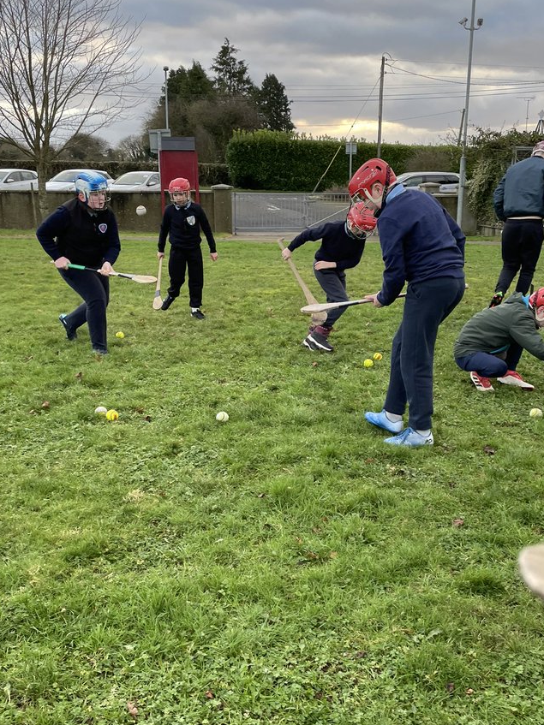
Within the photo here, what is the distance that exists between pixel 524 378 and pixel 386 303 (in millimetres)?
2363

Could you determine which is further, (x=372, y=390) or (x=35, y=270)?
(x=35, y=270)

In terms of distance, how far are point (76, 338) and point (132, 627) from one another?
526 cm

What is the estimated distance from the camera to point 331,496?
3.96 metres

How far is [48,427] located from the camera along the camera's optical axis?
5.13 metres

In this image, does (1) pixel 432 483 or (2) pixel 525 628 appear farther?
(1) pixel 432 483

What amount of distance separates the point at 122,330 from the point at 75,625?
5.48m

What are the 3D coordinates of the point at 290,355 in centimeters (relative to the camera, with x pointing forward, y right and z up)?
(712, 20, 7)

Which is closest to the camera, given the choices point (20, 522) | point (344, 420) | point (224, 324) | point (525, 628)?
point (525, 628)

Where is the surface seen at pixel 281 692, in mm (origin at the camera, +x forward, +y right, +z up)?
(2471, 35, -1224)

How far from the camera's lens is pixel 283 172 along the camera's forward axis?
37091 millimetres

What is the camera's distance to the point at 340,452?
461 centimetres

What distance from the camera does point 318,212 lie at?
21855 mm

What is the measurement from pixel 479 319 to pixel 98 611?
441 cm

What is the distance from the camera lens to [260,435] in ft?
16.2

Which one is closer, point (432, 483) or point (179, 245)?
point (432, 483)

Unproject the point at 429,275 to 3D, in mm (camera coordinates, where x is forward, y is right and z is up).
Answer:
(4432, 1036, 573)

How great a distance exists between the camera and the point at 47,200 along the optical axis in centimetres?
2030

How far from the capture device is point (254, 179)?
3696 centimetres

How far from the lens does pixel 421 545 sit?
340cm

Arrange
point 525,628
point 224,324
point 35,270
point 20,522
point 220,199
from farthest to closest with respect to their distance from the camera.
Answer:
point 220,199 → point 35,270 → point 224,324 → point 20,522 → point 525,628

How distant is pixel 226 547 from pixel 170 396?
2562mm

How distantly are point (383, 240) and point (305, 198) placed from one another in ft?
58.9
